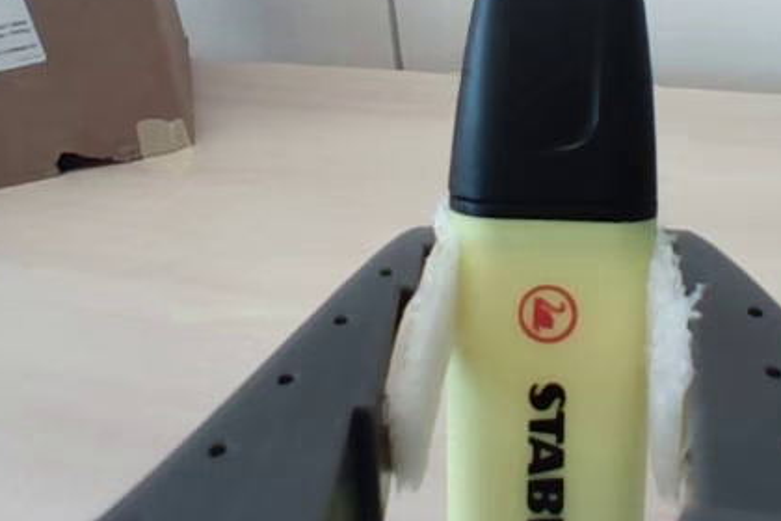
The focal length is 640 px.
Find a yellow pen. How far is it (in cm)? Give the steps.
Pixel: (553, 149)
Endpoints: (461, 277), (647, 279)
Apparent span = √((647 − 461)² + (279 − 277)²) = 186 px
Actual span ≈ 3.1 cm
Distance from the camera = focal length × actual span / apparent span = 640 × 3.1 / 186 = 10.7 cm
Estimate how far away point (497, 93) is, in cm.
10.9
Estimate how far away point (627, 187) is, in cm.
10.7
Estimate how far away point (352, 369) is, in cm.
8.5
